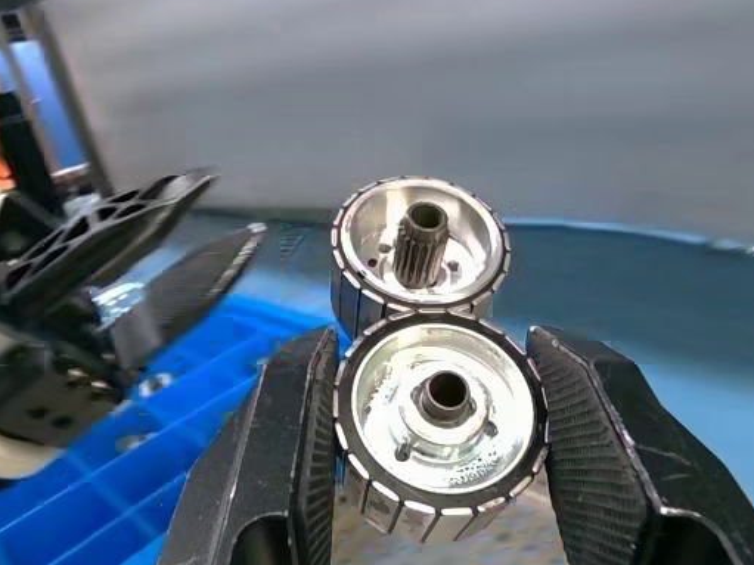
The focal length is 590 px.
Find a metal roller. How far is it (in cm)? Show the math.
Pixel: (419, 245)
Opposite edges: (334, 264), (506, 236)
Size in the image = sqrt((506 - 334)^2 + (264 - 236)^2) = 174 px
Real size: about 3.1 cm
Depth = focal length * real size / size in the image = 590 * 3.1 / 174 = 10.5 cm
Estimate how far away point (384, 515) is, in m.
0.085
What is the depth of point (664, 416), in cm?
6.9
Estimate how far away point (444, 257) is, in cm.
10.6
